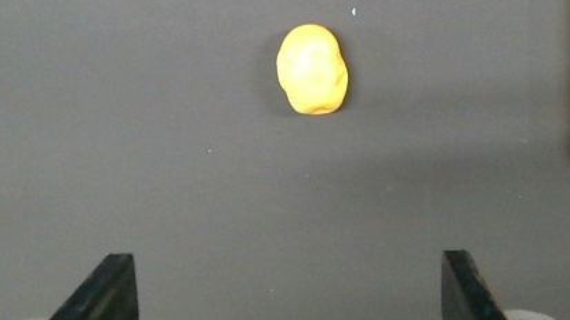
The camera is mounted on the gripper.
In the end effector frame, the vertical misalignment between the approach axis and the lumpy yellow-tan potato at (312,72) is 4.4 cm up.
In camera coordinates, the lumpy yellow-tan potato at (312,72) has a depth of 52.2 cm.
